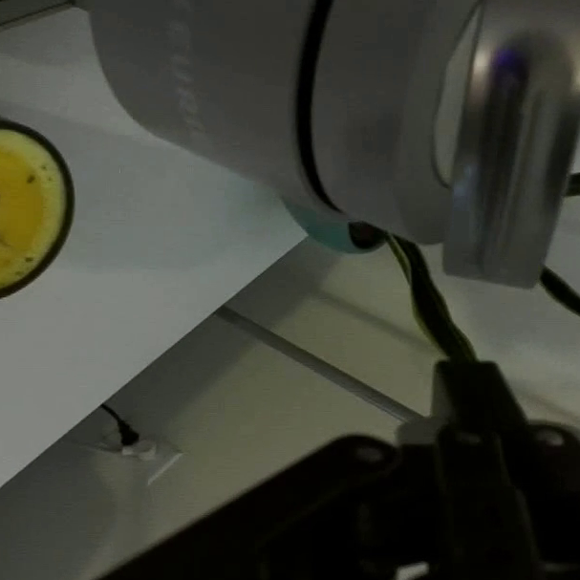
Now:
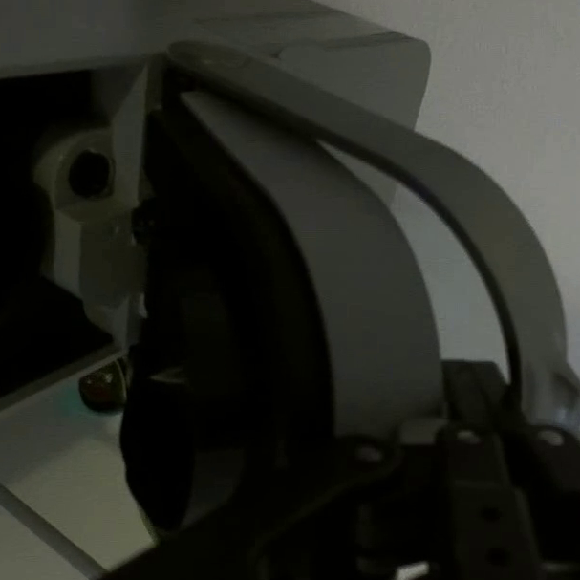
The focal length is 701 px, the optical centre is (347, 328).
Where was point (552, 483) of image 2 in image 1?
on the gripper
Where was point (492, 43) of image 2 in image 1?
out of view
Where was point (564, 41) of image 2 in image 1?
out of view
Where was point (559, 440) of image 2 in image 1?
on the gripper
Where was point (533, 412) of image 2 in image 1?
on the gripper
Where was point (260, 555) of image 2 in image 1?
on the gripper
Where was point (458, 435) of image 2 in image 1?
on the gripper
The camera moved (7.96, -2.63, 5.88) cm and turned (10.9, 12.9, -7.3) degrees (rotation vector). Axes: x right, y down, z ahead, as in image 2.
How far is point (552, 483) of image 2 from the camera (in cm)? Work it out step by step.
Same point in image 1: it moves with the camera, so can't triangulate
Estimated depth: about 11.3 cm
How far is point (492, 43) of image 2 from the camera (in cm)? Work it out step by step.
Same point in image 1: out of view, so can't triangulate
Estimated depth: about 65.4 cm
